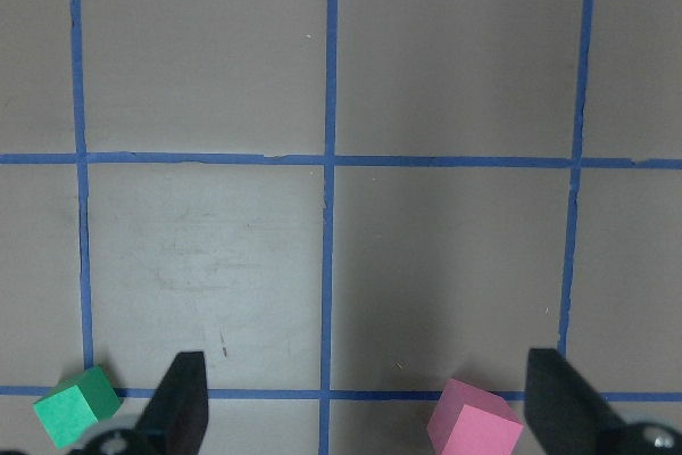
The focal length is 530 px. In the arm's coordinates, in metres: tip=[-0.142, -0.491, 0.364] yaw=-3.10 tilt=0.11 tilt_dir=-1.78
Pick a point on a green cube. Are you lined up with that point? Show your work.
Green cube: at (84, 398)
Going straight down, the gripper lands at: (338, 233)
Offset right in the image ≈ -0.234 m
Offset up in the image ≈ -0.142 m
Image right, in the arm's axes = (cos(yaw), sin(yaw)) = (cos(-3.10), sin(-3.10)) = (-0.999, -0.042)
Image up, in the arm's axes = (-sin(yaw), cos(yaw)) = (0.042, -0.999)
Move = offset right * image right + offset up * image up = -0.234 * (-0.999, -0.042) + (-0.142) * (0.042, -0.999) = (0.228, 0.152) m
Target = tip + move = (-0.142, -0.491) + (0.228, 0.152) = (0.086, -0.339) m
Length of the move = sqrt(0.228^2 + 0.152^2) = 0.274 m
Lined up (within 0.02 m)? 0.274 >= 0.02, so no
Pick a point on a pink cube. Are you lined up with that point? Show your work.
Pink cube: at (473, 427)
Going straight down, the gripper lands at: (338, 233)
Offset right in the image ≈ 0.118 m
Offset up in the image ≈ -0.171 m
Image right, in the arm's axes = (cos(yaw), sin(yaw)) = (cos(-3.10), sin(-3.10)) = (-0.999, -0.042)
Image up, in the arm's axes = (-sin(yaw), cos(yaw)) = (0.042, -0.999)
Move = offset right * image right + offset up * image up = 0.118 * (-0.999, -0.042) + (-0.171) * (0.042, -0.999) = (-0.125, 0.166) m
Target = tip + move = (-0.142, -0.491) + (-0.125, 0.166) = (-0.267, -0.325) m
Length of the move = sqrt((-0.125)^2 + 0.166^2) = 0.208 m
Lined up (within 0.02 m)? 0.208 >= 0.02, so no
